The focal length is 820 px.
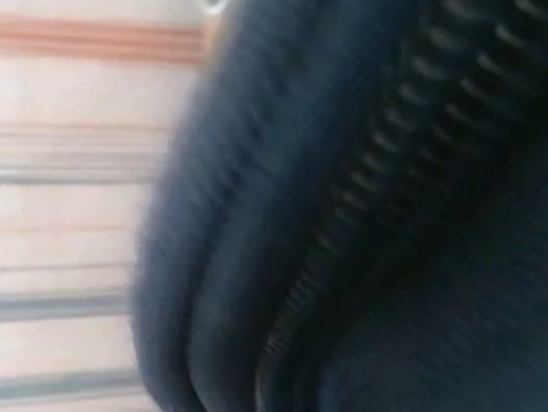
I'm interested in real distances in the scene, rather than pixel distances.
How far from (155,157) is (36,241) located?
0.416ft

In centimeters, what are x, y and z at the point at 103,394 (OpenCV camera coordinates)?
(-15.3, 16.9, 72.4)

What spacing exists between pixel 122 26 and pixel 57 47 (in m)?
0.059

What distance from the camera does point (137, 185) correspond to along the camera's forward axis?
0.730 meters

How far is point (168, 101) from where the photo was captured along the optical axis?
739 millimetres

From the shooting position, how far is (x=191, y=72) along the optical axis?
74.7cm

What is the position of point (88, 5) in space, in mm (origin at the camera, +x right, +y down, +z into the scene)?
(-156, -169, 710)

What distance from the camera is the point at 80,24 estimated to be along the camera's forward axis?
27.87 inches

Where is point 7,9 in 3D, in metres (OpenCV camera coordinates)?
(-0.217, -0.159, 0.684)

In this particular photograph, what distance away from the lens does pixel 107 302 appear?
722 millimetres

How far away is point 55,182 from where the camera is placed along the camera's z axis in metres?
0.703

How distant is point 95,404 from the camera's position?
2.363ft

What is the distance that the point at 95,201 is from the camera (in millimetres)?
716

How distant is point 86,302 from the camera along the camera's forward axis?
716 millimetres
